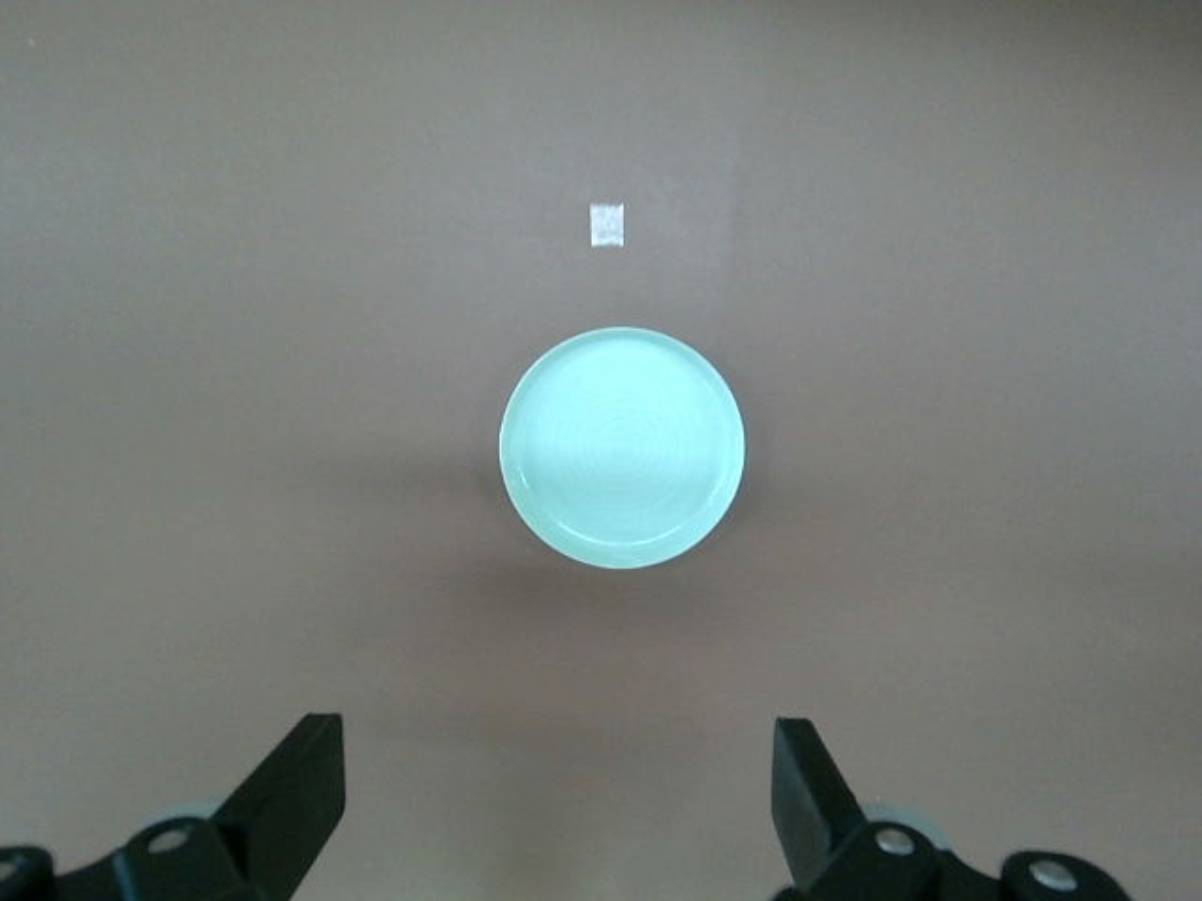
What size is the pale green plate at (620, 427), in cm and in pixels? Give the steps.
True size ~ 18.5 cm
Edges: (500, 448), (742, 448)
Size in the image = 742 - 500 = 242 px
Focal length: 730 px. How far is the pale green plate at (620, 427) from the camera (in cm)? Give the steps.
Distance = focal length * true size / size in the image = 730 * 18.5 / 242 = 55.8 cm
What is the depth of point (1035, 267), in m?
0.54
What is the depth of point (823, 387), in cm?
55.7
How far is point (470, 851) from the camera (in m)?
0.63
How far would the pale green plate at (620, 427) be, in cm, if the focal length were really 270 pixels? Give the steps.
Distance = focal length * true size / size in the image = 270 * 18.5 / 242 = 20.6 cm
